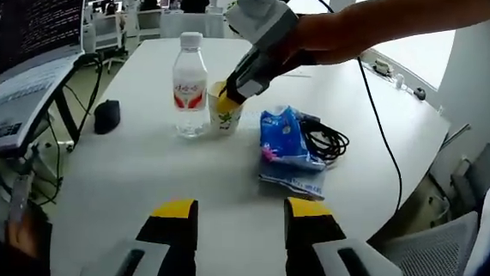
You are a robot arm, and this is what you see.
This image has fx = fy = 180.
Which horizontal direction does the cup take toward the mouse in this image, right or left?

Left

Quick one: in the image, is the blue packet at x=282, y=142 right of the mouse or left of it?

Right

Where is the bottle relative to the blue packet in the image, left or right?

Left

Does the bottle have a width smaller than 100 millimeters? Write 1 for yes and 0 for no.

1

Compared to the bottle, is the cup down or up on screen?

Down

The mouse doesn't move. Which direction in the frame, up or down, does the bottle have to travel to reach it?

Down

